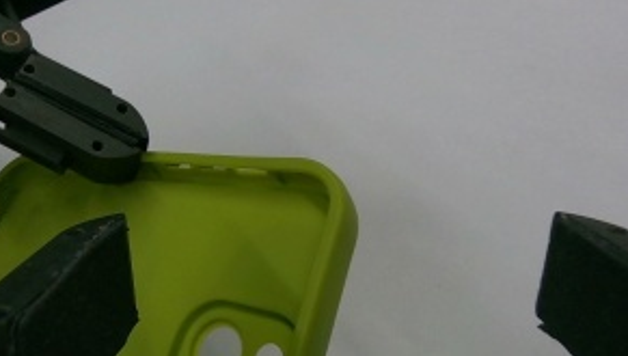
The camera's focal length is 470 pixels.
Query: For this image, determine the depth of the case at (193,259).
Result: 12.4 centimeters from the camera.
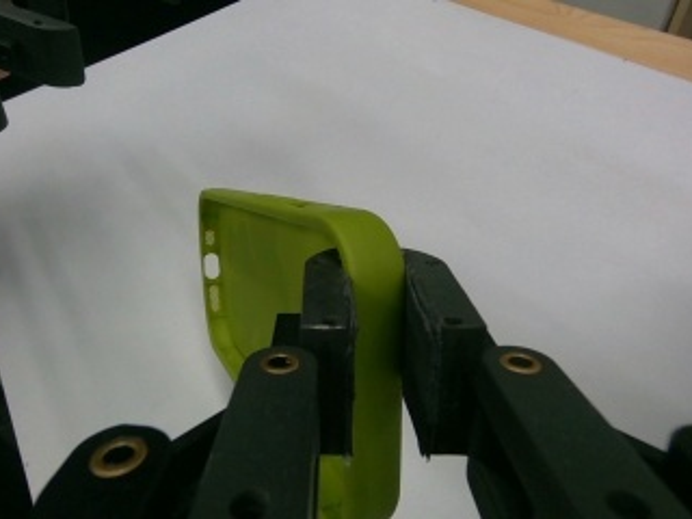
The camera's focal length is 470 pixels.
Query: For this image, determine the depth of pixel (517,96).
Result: 37.6 centimeters from the camera.
